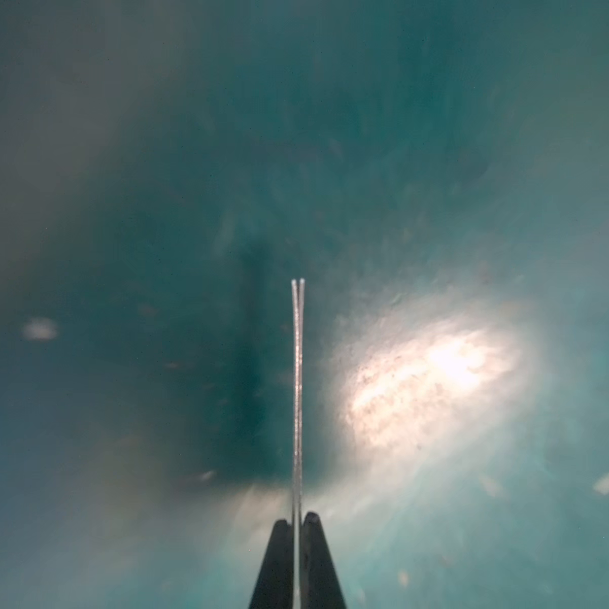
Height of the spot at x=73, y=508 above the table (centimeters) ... 0.0
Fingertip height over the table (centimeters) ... 2.1
